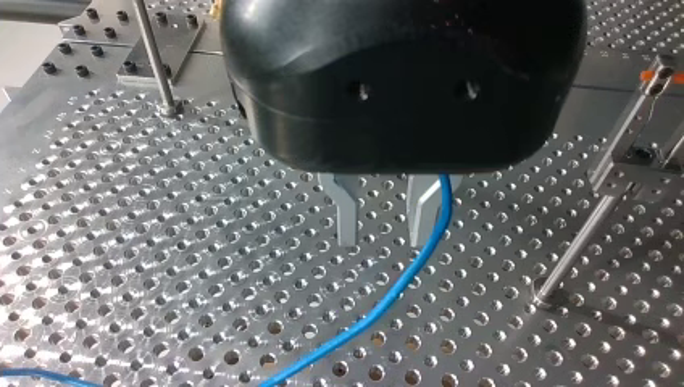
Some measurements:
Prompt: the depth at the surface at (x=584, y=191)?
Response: about 36.3 centimeters

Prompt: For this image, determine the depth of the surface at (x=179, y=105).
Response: about 40.7 centimeters

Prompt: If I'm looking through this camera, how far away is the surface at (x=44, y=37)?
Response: about 53.0 centimeters

